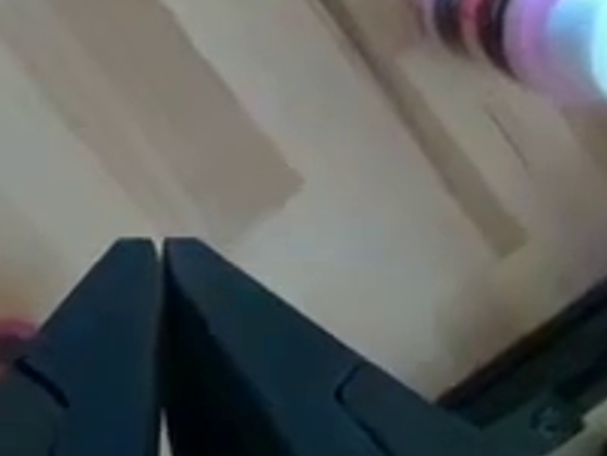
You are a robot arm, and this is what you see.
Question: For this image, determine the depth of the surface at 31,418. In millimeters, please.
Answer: Maybe 66 mm.

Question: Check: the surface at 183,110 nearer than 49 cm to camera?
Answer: Yes

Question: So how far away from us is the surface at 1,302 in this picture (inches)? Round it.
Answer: 12 in, roughly.

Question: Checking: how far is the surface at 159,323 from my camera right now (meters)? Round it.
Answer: The depth is 0.08 m.

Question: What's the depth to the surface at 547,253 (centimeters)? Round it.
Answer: I'd estimate 33 cm.

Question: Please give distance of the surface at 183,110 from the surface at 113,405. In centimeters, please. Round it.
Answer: Somewhere around 23 cm.

